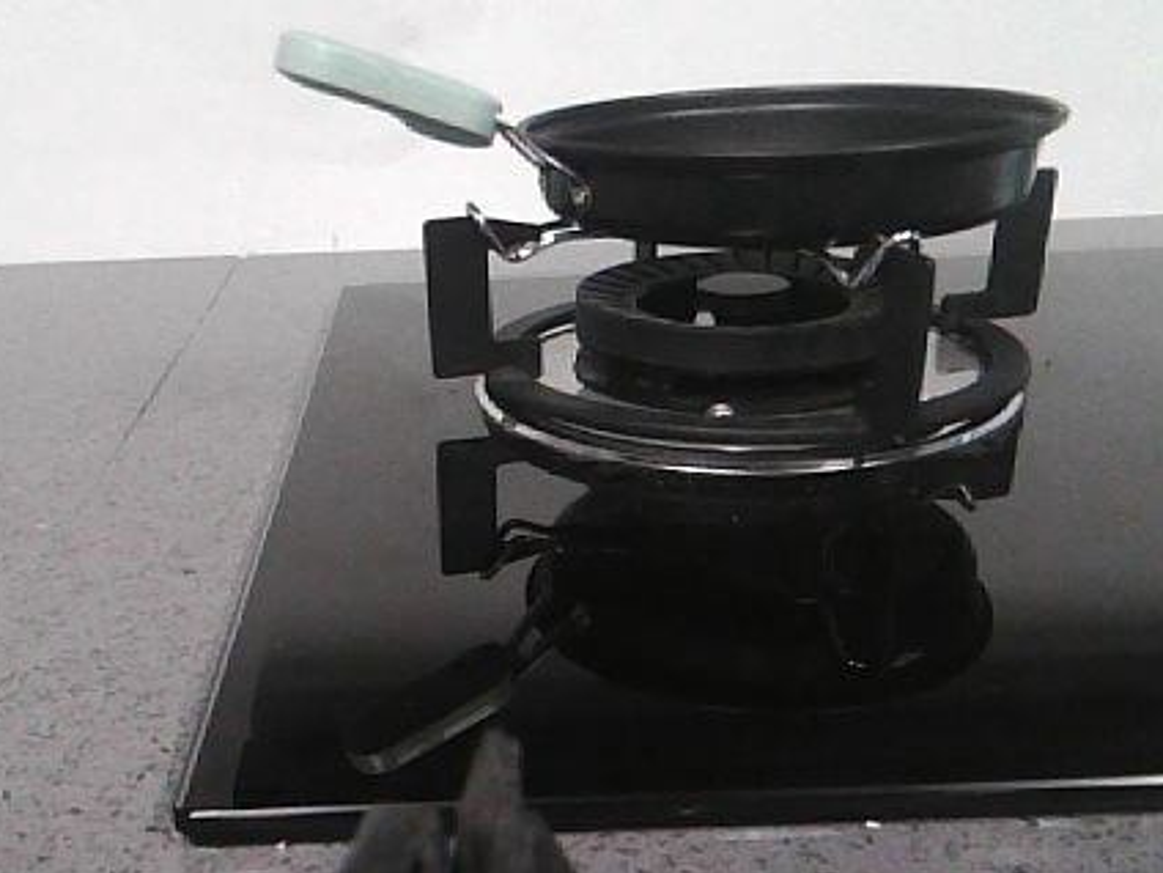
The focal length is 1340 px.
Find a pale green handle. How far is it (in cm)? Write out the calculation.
Pixel: (440, 108)
Edges: (278, 53), (497, 126)
Span in the image = √((497 − 278)² + (126 − 53)²) = 231 px
Actual span ≈ 6.3 cm
Distance = focal length × actual span / span in the image = 1340 × 6.3 / 231 = 36.5 cm
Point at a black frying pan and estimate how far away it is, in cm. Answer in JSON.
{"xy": [944, 157], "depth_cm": 35.5}
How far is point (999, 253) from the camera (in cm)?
47.0
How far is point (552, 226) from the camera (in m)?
0.414
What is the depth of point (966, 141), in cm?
35.6
